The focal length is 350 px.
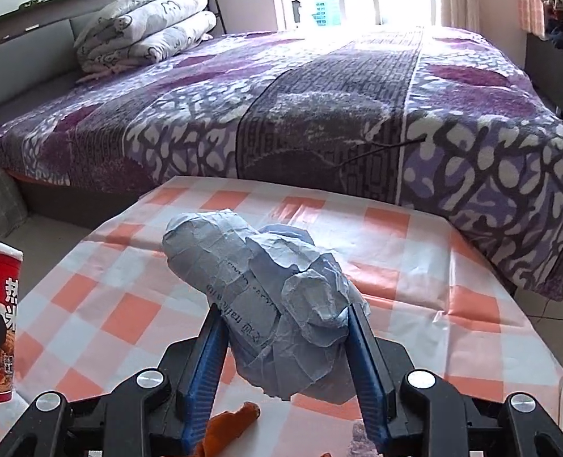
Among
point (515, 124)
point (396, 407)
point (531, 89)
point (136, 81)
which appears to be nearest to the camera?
point (396, 407)

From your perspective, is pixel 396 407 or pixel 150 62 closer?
pixel 396 407

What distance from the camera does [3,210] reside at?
1035mm

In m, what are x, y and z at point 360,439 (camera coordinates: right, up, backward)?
(0.054, -0.146, -0.207)

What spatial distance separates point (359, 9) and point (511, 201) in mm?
2278

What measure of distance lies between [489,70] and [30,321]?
96.5cm

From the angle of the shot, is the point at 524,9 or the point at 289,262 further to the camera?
the point at 524,9

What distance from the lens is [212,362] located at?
9.2cm

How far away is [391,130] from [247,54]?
33.79 inches

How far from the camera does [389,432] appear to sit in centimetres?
6.2

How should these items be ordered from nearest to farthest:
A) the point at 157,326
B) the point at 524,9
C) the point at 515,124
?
1. the point at 157,326
2. the point at 515,124
3. the point at 524,9

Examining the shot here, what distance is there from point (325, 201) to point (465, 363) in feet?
0.901

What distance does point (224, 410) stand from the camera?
25.0 cm

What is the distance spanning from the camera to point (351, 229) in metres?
0.405

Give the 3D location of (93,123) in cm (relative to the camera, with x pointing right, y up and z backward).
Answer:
(-46.0, 25.4, -73.8)

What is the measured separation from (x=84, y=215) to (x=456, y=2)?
2.249m

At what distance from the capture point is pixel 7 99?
1211mm

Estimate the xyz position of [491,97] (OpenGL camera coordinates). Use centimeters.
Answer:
(35.3, 22.0, -48.2)

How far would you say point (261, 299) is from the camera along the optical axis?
0.349 ft

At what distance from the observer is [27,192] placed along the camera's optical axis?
1072 mm

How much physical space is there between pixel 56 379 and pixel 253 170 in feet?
1.343

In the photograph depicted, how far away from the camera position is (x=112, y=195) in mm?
761

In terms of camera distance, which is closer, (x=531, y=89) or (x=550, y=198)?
(x=550, y=198)
